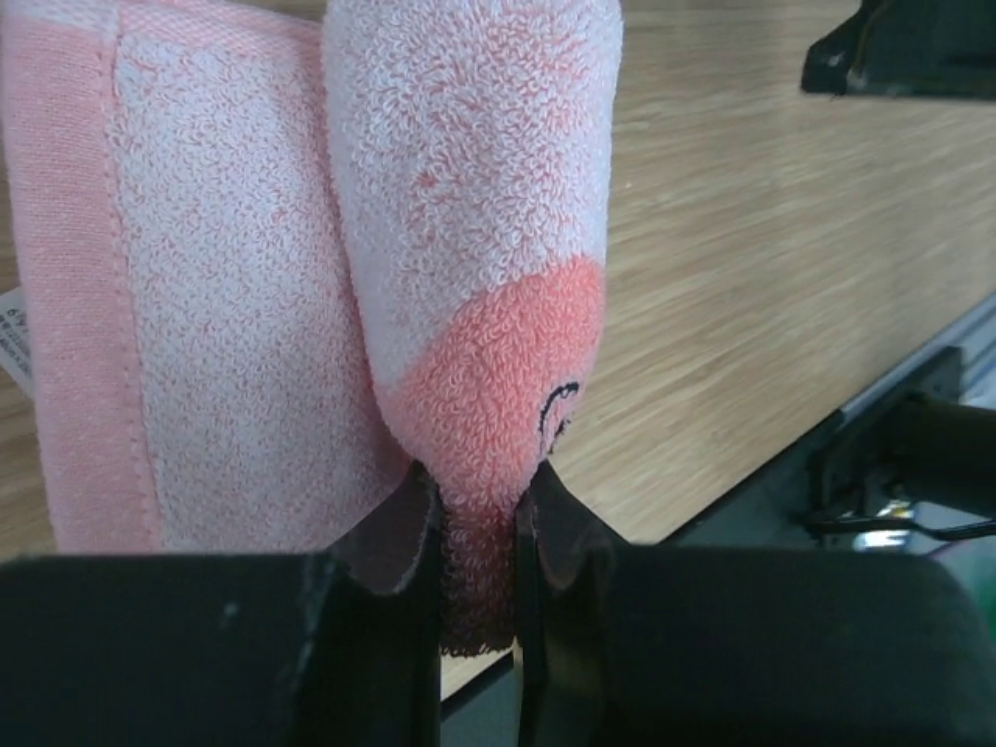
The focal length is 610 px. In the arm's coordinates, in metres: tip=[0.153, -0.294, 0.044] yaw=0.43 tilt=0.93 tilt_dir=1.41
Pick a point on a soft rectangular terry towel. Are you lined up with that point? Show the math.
Soft rectangular terry towel: pixel (308, 241)
Going straight down, the gripper lands at: (411, 424)
Gap right in the picture ≈ -0.039 m
Gap up in the picture ≈ 0.049 m
Picture right, in the arm's axes = (cos(yaw), sin(yaw)) = (cos(0.43), sin(0.43)) = (0.909, 0.417)
Picture up, in the arm's axes = (-sin(yaw), cos(yaw)) = (-0.417, 0.909)
Move = gap right × picture right + gap up × picture up = -0.039 × (0.909, 0.417) + 0.049 × (-0.417, 0.909) = (-0.056, 0.028) m
New position = tip + move = (0.153, -0.294) + (-0.056, 0.028) = (0.097, -0.266) m
Distance to move = √((-0.056)² + 0.028²) = 0.063 m
Lined up (within 0.02 m)? 0.063 ≥ 0.02, so no
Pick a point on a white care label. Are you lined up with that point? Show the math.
White care label: pixel (16, 350)
Going straight down, the gripper lands at: (411, 424)
Gap right in the picture ≈ -0.089 m
Gap up in the picture ≈ 0.027 m
Picture right, in the arm's axes = (cos(yaw), sin(yaw)) = (cos(0.43), sin(0.43)) = (0.909, 0.417)
Picture up, in the arm's axes = (-sin(yaw), cos(yaw)) = (-0.417, 0.909)
Move = gap right × picture right + gap up × picture up = -0.089 × (0.909, 0.417) + 0.027 × (-0.417, 0.909) = (-0.092, -0.013) m
New position = tip + move = (0.153, -0.294) + (-0.092, -0.013) = (0.061, -0.307) m
Distance to move = √((-0.092)² + (-0.013)²) = 0.093 m
Lined up (within 0.02 m)? 0.093 ≥ 0.02, so no
